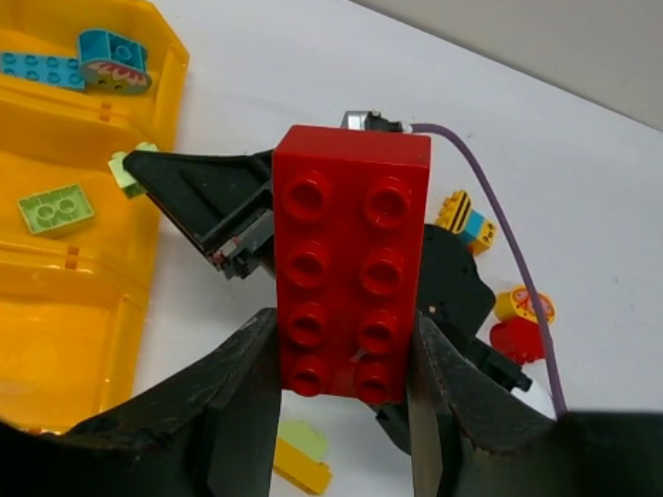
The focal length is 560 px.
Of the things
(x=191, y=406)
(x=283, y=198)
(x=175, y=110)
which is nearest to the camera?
(x=191, y=406)

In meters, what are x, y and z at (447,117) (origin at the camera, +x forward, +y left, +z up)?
(0.708, -0.148, 0.167)

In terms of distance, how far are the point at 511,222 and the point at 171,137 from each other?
0.41m

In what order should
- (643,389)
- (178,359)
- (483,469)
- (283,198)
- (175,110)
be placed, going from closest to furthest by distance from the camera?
(483,469), (283,198), (178,359), (175,110), (643,389)

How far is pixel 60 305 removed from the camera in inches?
17.76

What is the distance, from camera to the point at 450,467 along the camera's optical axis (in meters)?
0.07

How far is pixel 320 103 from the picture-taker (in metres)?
0.64

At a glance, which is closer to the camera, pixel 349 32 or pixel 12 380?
pixel 12 380

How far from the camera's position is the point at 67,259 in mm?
394

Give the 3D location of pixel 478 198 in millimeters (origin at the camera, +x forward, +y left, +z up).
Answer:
(678, -181, 61)

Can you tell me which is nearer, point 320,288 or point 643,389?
point 320,288

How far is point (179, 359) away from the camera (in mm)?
475

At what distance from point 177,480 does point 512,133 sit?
2.477 feet

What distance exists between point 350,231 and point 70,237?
0.42m

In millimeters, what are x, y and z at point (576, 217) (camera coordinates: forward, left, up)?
(739, -333, 43)

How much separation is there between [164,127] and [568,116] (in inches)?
23.44

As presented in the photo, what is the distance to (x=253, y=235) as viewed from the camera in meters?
0.35

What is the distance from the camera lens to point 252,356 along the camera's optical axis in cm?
10.9

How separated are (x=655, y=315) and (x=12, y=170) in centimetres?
76.5

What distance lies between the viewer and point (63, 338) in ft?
1.46

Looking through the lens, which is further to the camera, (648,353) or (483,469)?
(648,353)

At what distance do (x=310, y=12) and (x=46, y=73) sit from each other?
31.8 centimetres

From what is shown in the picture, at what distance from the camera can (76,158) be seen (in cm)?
48.5
